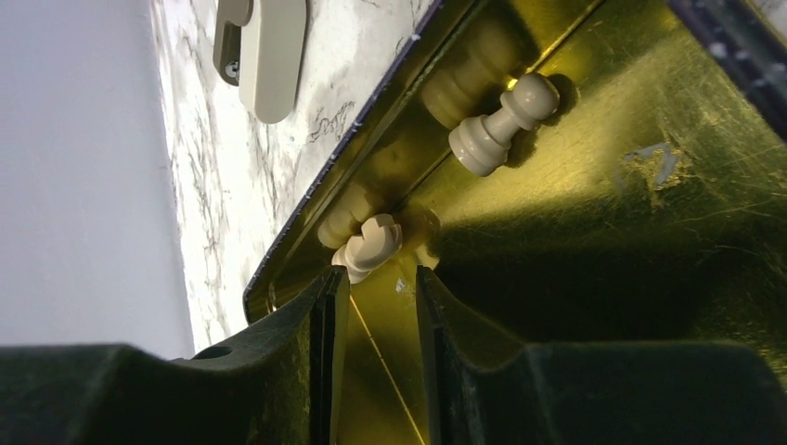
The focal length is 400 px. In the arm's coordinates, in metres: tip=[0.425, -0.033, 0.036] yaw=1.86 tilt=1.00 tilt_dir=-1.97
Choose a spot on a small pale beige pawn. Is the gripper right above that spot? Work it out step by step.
Small pale beige pawn: at (479, 139)
Where the gripper would land: (388, 273)
Gap right in the image ~ 0.042 m
Gap up in the image ~ 0.052 m
Image right, in the arm's axes = (cos(yaw), sin(yaw)) = (cos(1.86), sin(1.86)) = (-0.285, 0.958)
Image up, in the arm's axes = (-sin(yaw), cos(yaw)) = (-0.958, -0.285)
Move = gap right * image right + gap up * image up = 0.042 * (-0.285, 0.958) + 0.052 * (-0.958, -0.285) = (-0.062, 0.025) m
Target = tip + move = (0.425, -0.033) + (-0.062, 0.025) = (0.363, -0.008) m
Distance to move = sqrt((-0.062)**2 + 0.025**2) = 0.067 m
Lined up (within 0.02 m)? 0.067 >= 0.02, so no
